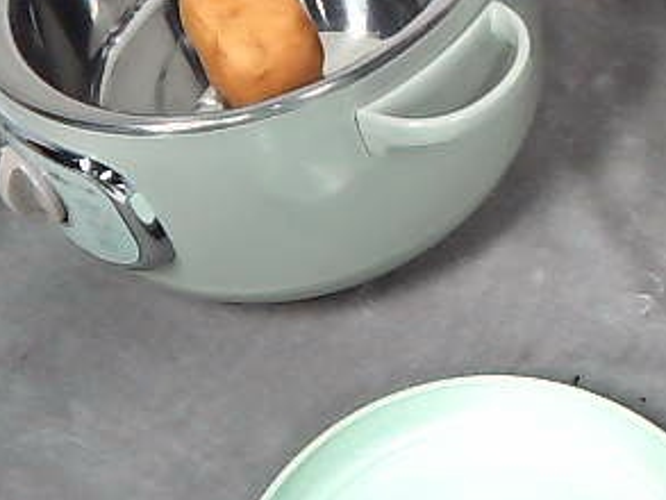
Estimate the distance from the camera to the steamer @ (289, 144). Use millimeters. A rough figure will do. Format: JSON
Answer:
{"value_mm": 376}
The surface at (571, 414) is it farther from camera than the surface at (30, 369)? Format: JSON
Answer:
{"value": false}
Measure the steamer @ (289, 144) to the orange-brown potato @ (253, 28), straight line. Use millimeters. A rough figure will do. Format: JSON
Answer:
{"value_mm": 97}
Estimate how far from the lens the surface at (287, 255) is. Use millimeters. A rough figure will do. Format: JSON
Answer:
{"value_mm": 421}
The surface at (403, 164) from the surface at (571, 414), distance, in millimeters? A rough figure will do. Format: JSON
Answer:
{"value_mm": 117}
